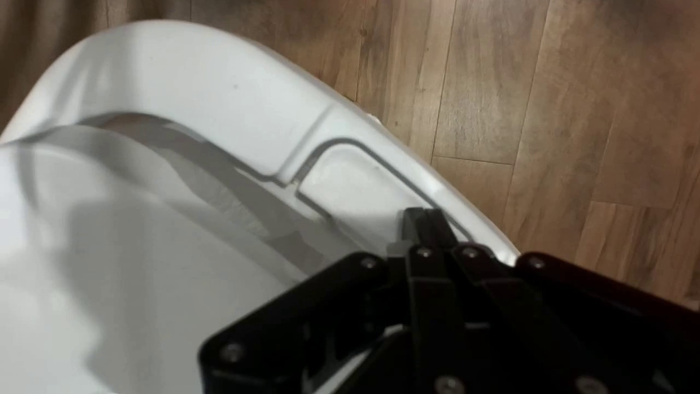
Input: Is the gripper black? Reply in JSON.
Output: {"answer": "yes"}
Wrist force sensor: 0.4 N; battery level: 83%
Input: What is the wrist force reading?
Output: 0.4 N
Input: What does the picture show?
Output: A black robotic gripper is over a white plastic object with a swinging-style lid or flap, which stands on a wood-look floor.
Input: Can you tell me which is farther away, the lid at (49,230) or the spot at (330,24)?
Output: spot at (330,24)
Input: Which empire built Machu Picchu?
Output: The Inca Empire built Machu Picchu.
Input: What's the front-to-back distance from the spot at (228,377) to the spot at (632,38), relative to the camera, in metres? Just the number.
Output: 0.585
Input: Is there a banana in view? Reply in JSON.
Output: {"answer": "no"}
